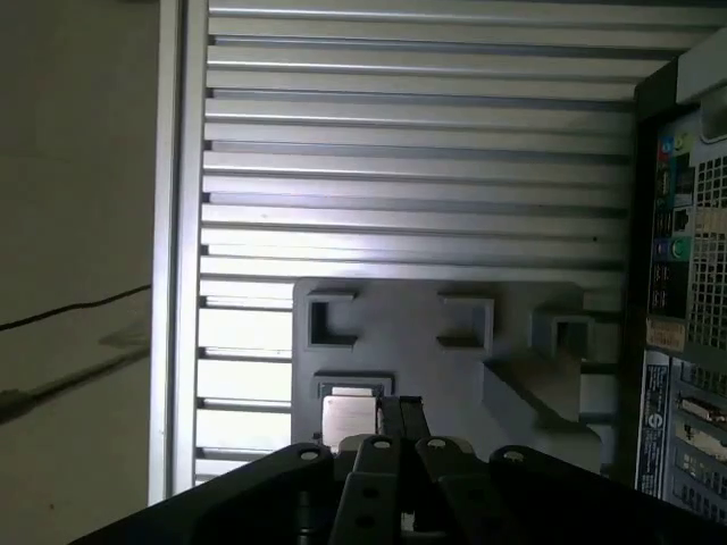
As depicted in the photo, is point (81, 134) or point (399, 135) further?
point (81, 134)

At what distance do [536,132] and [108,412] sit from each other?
1.292m

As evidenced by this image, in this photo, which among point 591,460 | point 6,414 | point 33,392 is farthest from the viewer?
point 33,392

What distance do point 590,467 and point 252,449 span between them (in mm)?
246

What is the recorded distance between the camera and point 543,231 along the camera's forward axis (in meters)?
0.338

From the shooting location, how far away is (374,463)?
10.3cm

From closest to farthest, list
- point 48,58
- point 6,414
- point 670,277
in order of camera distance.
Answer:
point 670,277
point 6,414
point 48,58

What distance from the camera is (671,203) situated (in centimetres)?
29.7

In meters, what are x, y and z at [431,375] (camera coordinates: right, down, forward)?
(0.050, 0.073, 0.337)

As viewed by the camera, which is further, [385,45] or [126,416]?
[126,416]

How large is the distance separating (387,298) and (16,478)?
1.429m

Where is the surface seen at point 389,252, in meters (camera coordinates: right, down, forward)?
(0.018, -0.019, 0.342)

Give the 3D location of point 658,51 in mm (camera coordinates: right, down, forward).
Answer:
(218, -168, 330)

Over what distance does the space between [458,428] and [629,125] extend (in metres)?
0.261

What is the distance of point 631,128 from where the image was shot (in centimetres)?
33.2

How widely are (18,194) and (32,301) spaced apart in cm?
28.5

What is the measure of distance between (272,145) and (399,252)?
0.414 feet

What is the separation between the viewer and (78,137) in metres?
1.173

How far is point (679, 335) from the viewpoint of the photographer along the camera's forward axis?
0.939 ft

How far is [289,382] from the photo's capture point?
0.346 metres

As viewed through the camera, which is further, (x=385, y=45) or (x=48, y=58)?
(x=48, y=58)

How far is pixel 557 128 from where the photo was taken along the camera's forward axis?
0.334 m

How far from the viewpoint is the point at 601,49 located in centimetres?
33.1
